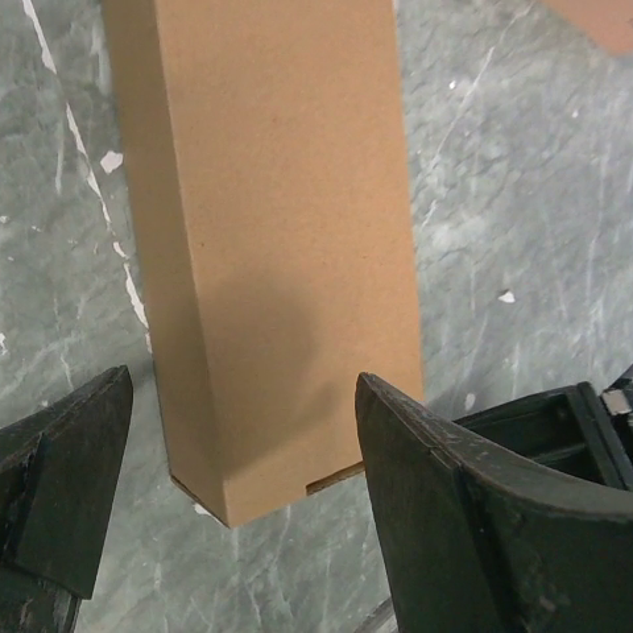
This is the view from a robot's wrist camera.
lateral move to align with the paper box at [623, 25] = Right by 244 millimeters
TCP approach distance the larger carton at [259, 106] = 68 millimeters
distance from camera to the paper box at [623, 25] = 339 millimeters
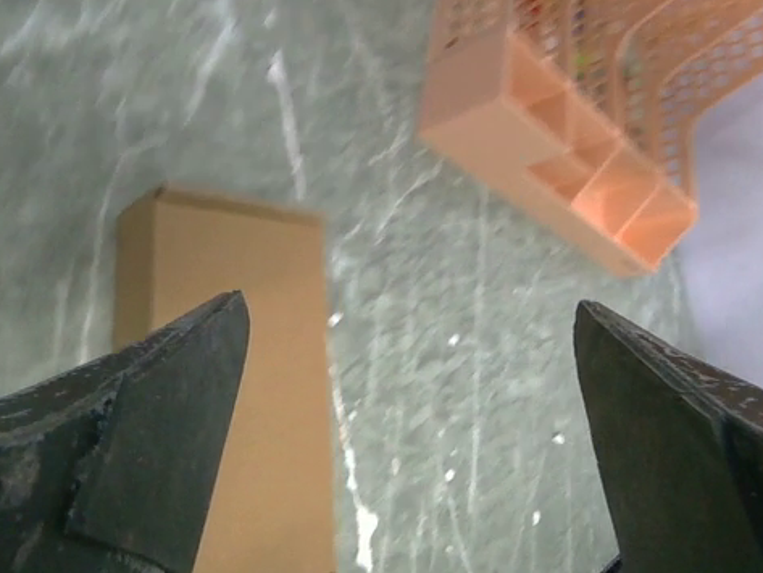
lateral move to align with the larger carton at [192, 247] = Left by 101 millimeters
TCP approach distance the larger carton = 92 millimeters
